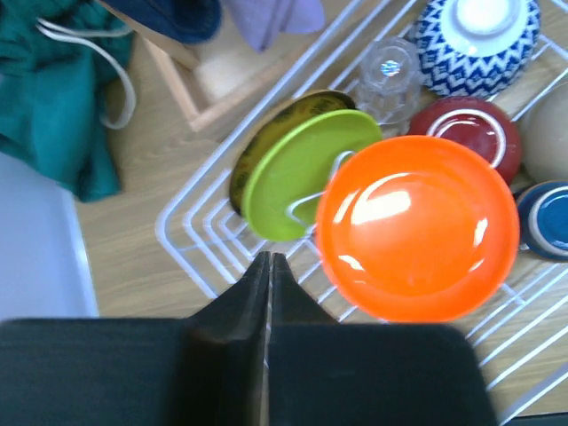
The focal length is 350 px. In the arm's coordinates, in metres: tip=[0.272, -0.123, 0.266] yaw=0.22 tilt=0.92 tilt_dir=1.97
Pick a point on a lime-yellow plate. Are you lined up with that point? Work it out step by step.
Lime-yellow plate: pixel (296, 173)
Where the gripper would land if lowered vertically: (320, 243)
Offset right in the image ≈ -0.024 m
Offset up in the image ≈ 0.064 m
Image right, in the arm's axes = (cos(yaw), sin(yaw)) = (cos(0.22), sin(0.22)) = (0.976, 0.218)
Image up, in the arm's axes = (-sin(yaw), cos(yaw)) = (-0.218, 0.976)
Move = offset right × image right + offset up × image up = -0.024 × (0.976, 0.218) + 0.064 × (-0.218, 0.976) = (-0.037, 0.057) m
Goal = tip + move = (0.272, -0.123) + (-0.037, 0.057) = (0.235, -0.066) m
Distance to move = √((-0.037)² + 0.057²) = 0.068 m
Lined up (within 0.02 m)? 0.068 ≥ 0.02, so no
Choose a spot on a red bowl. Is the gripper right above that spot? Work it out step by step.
Red bowl: pixel (471, 131)
Where the gripper would land if lowered vertically: (320, 243)
Offset right in the image ≈ 0.123 m
Offset up in the image ≈ 0.090 m
Image right, in the arm's axes = (cos(yaw), sin(yaw)) = (cos(0.22), sin(0.22)) = (0.976, 0.218)
Image up, in the arm's axes = (-sin(yaw), cos(yaw)) = (-0.218, 0.976)
Move = offset right × image right + offset up × image up = 0.123 × (0.976, 0.218) + 0.090 × (-0.218, 0.976) = (0.100, 0.115) m
Goal = tip + move = (0.272, -0.123) + (0.100, 0.115) = (0.372, -0.008) m
Distance to move = √(0.100² + 0.115²) = 0.152 m
Lined up (within 0.02 m)? 0.152 ≥ 0.02, so no
